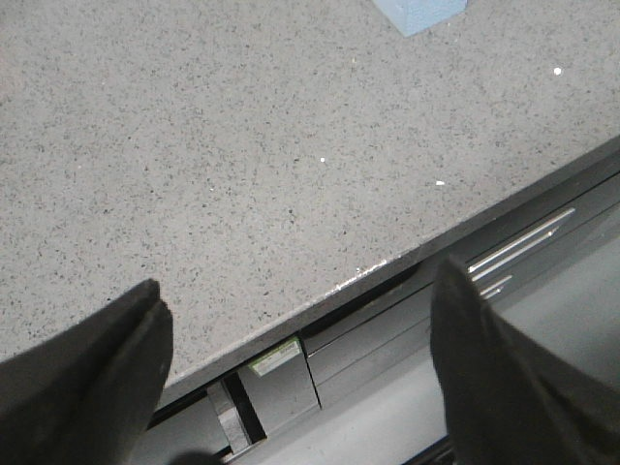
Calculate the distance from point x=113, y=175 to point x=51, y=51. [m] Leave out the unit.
0.147
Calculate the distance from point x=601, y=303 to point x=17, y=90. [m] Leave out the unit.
1.082
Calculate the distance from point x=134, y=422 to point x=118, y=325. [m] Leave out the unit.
0.021
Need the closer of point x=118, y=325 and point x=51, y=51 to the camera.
point x=118, y=325
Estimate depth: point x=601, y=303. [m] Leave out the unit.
1.001
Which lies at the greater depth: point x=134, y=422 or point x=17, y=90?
point x=17, y=90
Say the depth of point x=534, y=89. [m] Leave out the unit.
0.360
